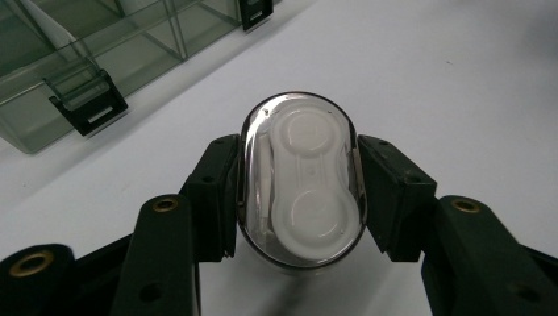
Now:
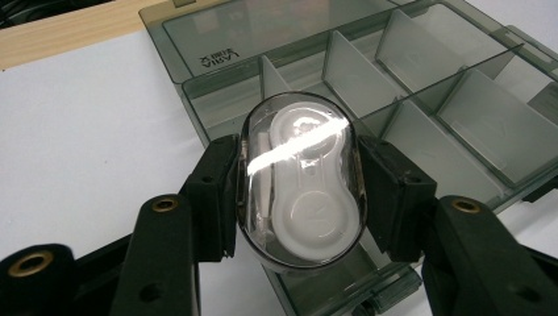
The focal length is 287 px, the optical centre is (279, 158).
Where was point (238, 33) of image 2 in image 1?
out of view
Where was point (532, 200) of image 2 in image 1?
[250, 28]
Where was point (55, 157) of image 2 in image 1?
out of view
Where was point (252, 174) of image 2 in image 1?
moved
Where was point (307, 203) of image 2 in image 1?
moved
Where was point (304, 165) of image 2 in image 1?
moved
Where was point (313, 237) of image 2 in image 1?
moved
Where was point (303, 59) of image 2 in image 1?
out of view
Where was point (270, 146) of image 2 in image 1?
moved
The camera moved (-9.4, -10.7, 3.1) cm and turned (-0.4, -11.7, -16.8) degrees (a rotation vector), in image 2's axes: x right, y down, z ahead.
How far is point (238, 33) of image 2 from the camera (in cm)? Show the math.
In image 1: out of view, so can't triangulate
Estimated depth ≈ 23.5 cm
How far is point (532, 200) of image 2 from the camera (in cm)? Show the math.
In image 1: (250, 28)
Lens distortion: small
Corrected for the turn = (250, 28) rotated by (0.4, 11.7, 16.8) degrees = (348, 30)
Parallax in x = 348 - 532 = -184 px
Pixels from centre = 348 - 279 = 69 px
Depth = (focal length * move right - pixels from centre * move ahead) / parallax = (287 * (-9.4) - 69 * 3.1) / (-184) = (-2697.8 - 213.9) / (-184) = -2911.7 / (-184) = 15.8 cm
